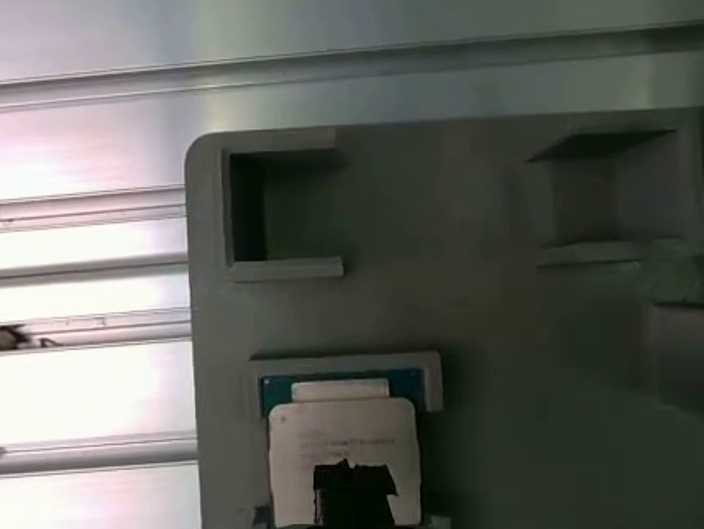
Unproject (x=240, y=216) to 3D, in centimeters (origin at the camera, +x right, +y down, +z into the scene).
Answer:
(-3.0, -1.3, 17.5)

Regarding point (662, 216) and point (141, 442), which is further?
point (141, 442)

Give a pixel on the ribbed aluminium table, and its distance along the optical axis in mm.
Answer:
(53, 153), 206 mm

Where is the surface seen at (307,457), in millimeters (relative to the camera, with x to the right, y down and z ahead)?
(-13, 56, 189)

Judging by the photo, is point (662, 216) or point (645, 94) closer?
point (662, 216)

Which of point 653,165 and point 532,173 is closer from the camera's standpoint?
point 653,165

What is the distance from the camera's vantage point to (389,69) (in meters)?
0.212

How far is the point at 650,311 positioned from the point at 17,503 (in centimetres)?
21.1

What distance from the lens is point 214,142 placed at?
166 mm

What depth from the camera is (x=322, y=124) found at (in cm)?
20.9

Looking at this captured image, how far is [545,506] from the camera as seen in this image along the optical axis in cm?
20.7

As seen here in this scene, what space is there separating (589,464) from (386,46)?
14.7 cm

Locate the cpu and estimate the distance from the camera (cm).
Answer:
(342,429), 18.9 cm

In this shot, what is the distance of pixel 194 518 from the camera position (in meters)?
0.208

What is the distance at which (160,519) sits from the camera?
20.8cm

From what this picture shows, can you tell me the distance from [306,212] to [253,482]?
0.085 metres

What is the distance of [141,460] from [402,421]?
0.087 metres

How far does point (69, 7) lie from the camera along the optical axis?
0.677 feet

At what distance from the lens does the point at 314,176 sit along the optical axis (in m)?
0.204
